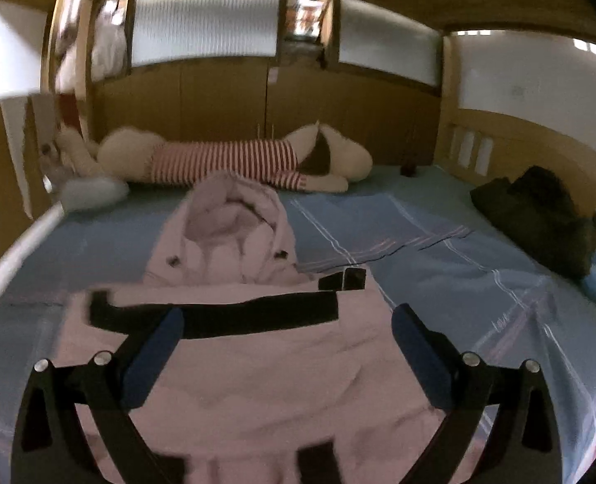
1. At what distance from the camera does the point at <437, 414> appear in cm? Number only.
20.5
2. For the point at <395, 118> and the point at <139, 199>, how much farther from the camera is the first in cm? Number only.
50.5
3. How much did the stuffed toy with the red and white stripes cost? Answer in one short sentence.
I can't tell its price from the photo.
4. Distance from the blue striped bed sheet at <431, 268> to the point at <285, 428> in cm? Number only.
45.7
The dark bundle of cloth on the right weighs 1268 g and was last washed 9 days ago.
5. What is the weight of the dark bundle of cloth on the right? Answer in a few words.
1268 g
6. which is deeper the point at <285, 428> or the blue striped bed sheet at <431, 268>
blue striped bed sheet at <431, 268>
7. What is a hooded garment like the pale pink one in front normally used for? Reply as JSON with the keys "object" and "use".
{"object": "hooded garment", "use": "worn to keep the body and head warm"}
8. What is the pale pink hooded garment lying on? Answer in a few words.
On a blue sheet
